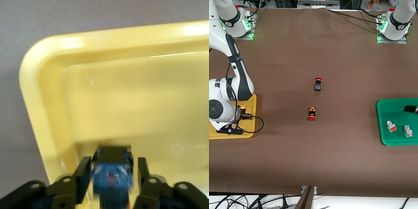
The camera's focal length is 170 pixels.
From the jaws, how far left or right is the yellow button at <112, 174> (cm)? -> left: 0.1
